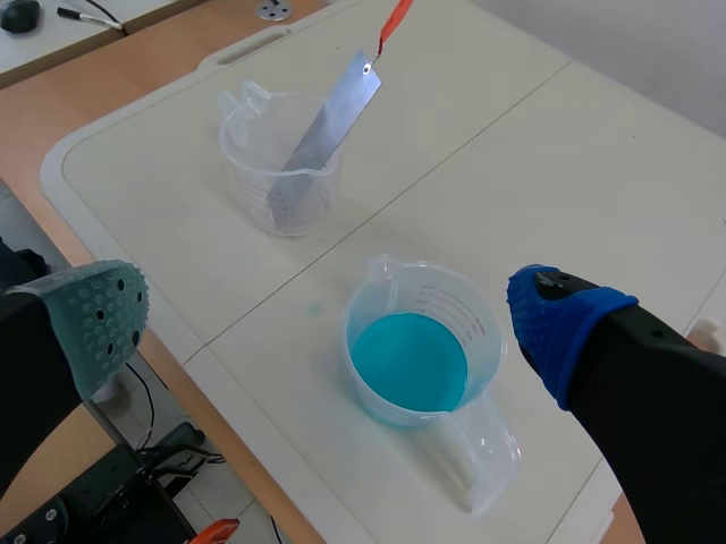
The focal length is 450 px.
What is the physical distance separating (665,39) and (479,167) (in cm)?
37.1

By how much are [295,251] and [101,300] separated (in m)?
0.288

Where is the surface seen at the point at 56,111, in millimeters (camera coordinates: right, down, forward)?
(-537, -271, 751)

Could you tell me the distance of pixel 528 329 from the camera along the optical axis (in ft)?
0.350

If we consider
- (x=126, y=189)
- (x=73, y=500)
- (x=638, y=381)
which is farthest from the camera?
(x=73, y=500)

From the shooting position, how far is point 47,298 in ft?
0.275

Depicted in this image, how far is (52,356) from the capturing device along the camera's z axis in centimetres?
8.6

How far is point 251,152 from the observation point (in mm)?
363

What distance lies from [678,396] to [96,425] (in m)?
0.582

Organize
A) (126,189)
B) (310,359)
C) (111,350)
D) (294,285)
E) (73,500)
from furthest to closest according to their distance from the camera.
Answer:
(73,500) > (126,189) > (294,285) > (310,359) > (111,350)

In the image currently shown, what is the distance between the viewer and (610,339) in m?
0.083

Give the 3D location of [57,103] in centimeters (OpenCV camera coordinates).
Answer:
(-54.2, -28.8, 76.0)

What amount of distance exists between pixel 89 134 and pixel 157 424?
96.4 cm

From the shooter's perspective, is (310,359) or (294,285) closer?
(310,359)

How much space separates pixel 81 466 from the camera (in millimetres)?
478

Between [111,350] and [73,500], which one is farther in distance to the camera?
[73,500]

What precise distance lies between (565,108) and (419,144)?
0.182 metres

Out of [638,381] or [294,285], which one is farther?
[294,285]

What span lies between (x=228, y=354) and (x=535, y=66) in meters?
0.477

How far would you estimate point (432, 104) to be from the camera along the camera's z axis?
486 mm

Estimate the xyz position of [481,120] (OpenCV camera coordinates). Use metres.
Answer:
(0.121, -0.161, 0.477)

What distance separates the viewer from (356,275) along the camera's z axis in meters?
0.375

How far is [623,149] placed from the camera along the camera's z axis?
46.7 cm
